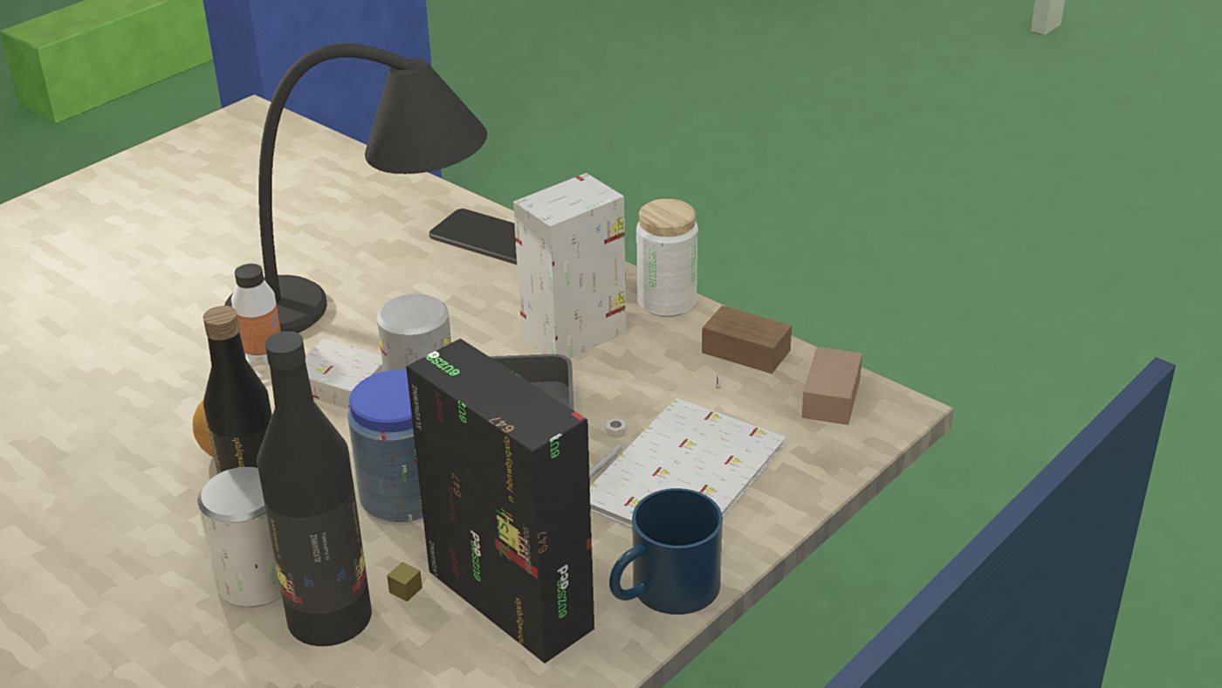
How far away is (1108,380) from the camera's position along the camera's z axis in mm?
3032

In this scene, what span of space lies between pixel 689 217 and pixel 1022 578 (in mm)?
587

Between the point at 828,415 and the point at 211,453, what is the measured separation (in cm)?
62.9

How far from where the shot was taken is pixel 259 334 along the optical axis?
5.628 ft

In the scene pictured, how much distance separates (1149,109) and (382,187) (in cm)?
254.0

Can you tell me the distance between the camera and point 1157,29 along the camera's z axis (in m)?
4.353

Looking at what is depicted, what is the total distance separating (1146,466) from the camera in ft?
4.976

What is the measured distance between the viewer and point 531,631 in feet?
4.469

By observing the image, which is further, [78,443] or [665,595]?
[78,443]

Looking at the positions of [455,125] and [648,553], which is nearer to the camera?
[648,553]

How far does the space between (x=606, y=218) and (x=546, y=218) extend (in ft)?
0.233

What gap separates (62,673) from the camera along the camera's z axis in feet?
4.493

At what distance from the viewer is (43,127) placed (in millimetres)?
3979

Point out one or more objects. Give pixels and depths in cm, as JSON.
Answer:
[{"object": "nut", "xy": [615, 428], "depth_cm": 162.2}, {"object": "bottle", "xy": [254, 310], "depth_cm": 169.7}]

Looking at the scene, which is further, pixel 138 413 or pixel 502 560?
pixel 138 413

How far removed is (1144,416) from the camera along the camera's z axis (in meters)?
1.447

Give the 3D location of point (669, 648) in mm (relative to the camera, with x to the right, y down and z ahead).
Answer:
(51, 266, 1382)

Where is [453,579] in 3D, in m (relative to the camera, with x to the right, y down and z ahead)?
(-0.143, 0.214, 1.433)
